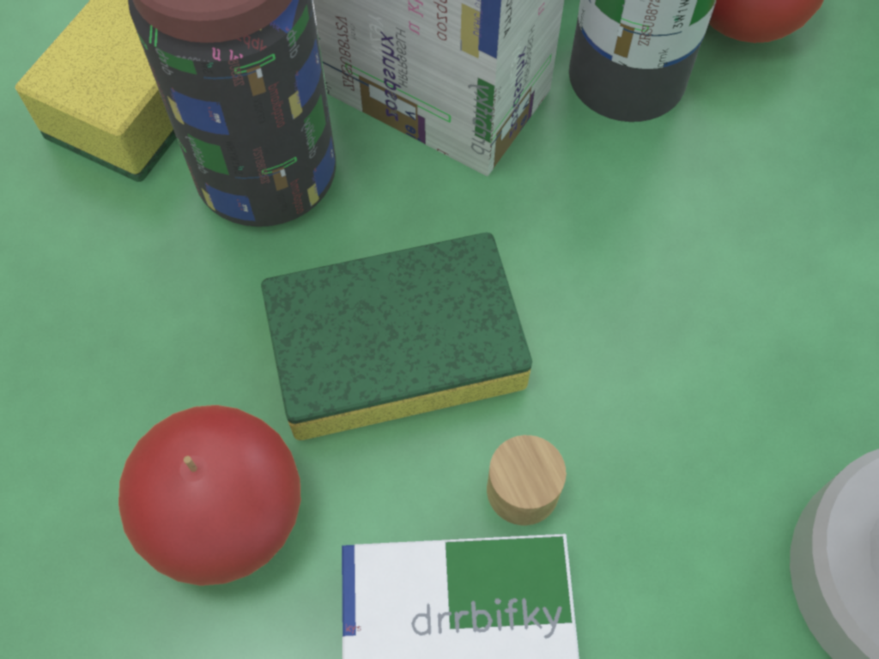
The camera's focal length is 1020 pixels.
Q1. I'm about to grab the sponge at x=395, y=335. How wide is it?
A1. Best guess: 70 millimeters.

Q2. check: width of the cylinder < 10 millimeters?
A2. No

Q3. Find the distance between the sponge at x=395, y=335 and the camera.
A3. The sponge at x=395, y=335 sits about 425 millimeters away.

Q4. i need the depth for the cylinder
A4. 400 millimeters or so.

